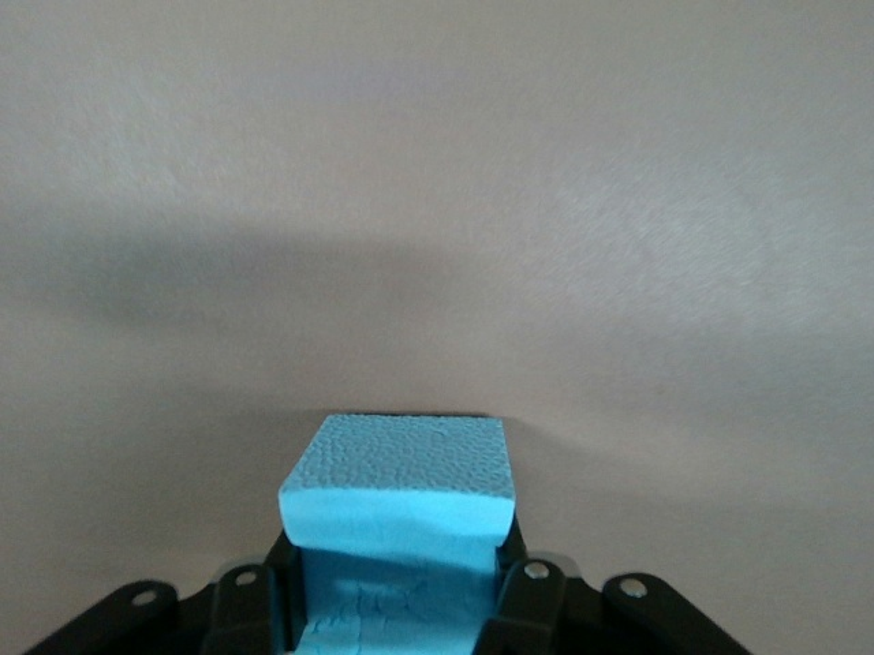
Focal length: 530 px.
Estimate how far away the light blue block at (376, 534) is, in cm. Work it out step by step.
Physical size ~ 5.2 cm
Edges: (288, 534), (505, 534)
Size in the image = 505 - 288 = 217 px
Distance = focal length * physical size / size in the image = 530 * 5.2 / 217 = 12.7 cm
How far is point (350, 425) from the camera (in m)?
0.166
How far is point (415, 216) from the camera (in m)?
0.178
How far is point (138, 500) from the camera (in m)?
0.194
